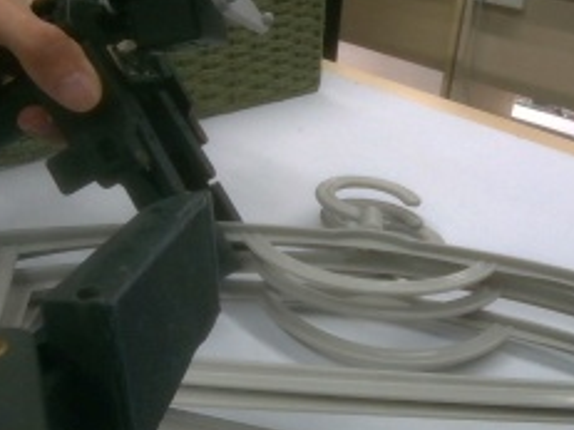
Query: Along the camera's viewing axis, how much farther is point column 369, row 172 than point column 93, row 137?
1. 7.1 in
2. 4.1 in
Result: 1
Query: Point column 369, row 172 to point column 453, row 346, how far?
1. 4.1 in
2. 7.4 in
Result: 2
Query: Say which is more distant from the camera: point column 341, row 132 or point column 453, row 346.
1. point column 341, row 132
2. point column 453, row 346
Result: 1
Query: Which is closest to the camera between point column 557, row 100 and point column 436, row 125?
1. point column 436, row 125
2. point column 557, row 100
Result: 1
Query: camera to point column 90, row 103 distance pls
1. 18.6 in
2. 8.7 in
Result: 2
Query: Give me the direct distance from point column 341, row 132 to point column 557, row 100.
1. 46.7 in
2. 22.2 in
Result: 1
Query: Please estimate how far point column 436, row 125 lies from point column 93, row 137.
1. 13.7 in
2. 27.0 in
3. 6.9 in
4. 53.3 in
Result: 1
